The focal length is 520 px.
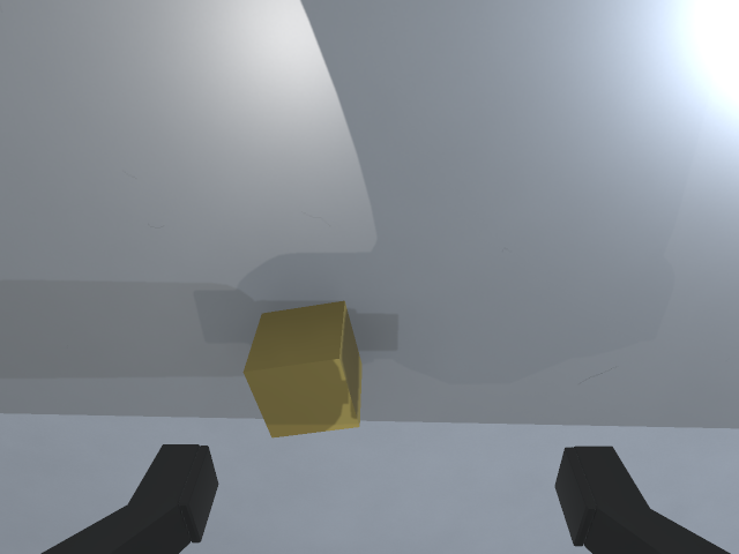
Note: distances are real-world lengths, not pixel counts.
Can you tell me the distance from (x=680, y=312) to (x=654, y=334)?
1.1 centimetres

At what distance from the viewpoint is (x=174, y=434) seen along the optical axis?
21.7 cm

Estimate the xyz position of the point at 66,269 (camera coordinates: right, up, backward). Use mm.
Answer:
(-100, 2, -173)

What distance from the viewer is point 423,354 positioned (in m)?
0.190

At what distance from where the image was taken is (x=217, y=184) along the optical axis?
156mm

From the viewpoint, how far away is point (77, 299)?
0.179 meters

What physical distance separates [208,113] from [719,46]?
0.443 feet

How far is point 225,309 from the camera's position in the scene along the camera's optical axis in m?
0.181

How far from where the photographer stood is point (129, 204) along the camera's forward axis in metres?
0.160

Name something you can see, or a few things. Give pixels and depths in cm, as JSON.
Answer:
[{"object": "block", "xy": [306, 371], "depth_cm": 15.6}]

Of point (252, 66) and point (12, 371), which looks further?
point (12, 371)

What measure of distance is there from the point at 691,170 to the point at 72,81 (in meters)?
0.174

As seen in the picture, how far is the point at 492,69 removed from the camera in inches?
5.40

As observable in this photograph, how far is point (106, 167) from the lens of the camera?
15.3 centimetres

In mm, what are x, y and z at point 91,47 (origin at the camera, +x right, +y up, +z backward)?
(-72, 60, -136)

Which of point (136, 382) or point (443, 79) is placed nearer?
point (443, 79)

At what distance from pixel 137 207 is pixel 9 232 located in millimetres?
44

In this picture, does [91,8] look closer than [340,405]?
Yes
